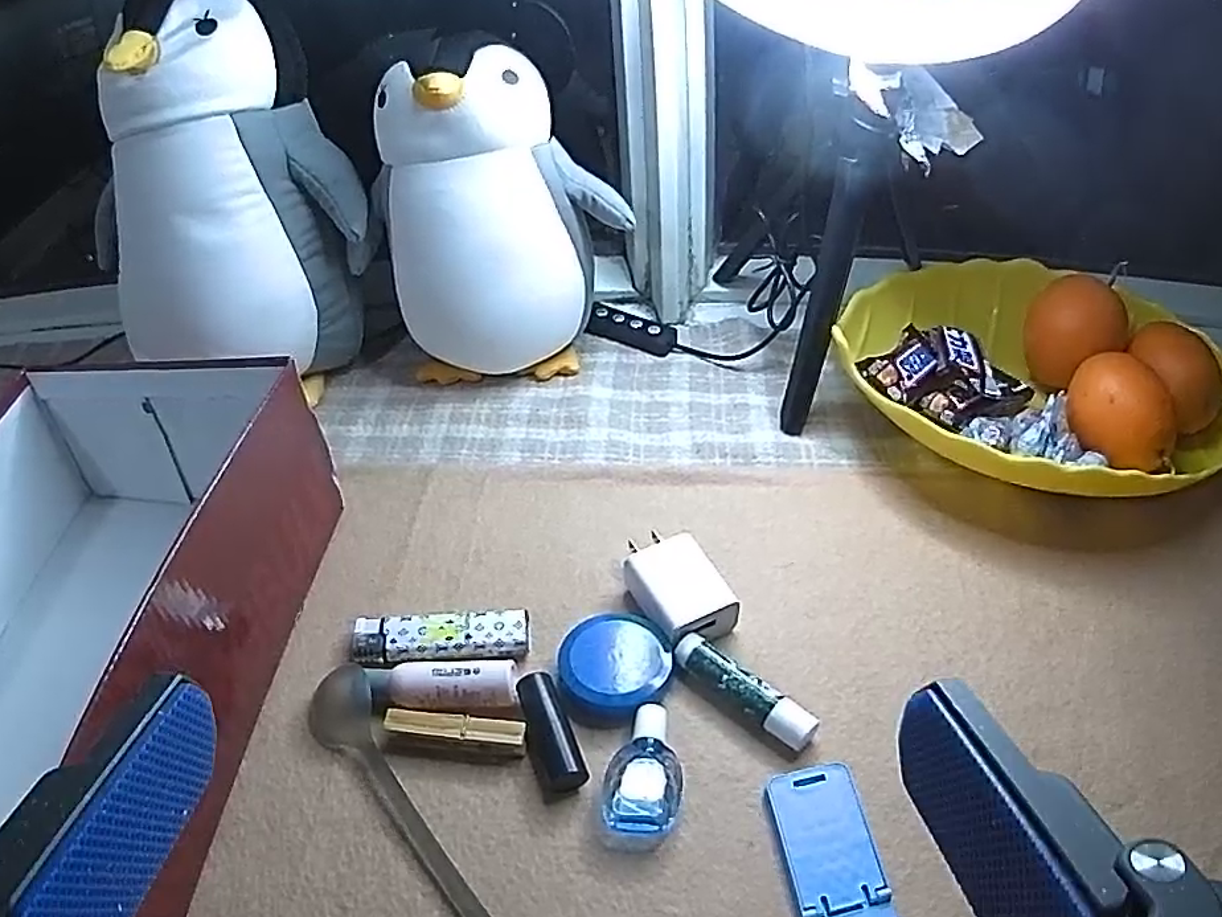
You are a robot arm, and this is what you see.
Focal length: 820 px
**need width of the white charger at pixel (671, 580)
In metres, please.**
Around 0.038 m

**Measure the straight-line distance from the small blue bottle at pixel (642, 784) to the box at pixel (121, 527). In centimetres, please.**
Around 33.8 cm

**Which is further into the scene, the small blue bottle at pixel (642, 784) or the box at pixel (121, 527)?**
The box

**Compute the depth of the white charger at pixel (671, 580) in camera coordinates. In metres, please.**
Around 0.355 m

